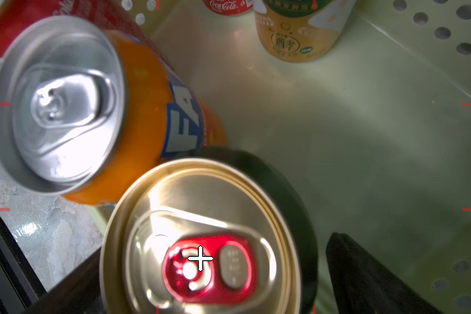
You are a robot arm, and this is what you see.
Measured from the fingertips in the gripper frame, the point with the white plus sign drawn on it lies one centimetre left, four centimetres up and two centimetres back.
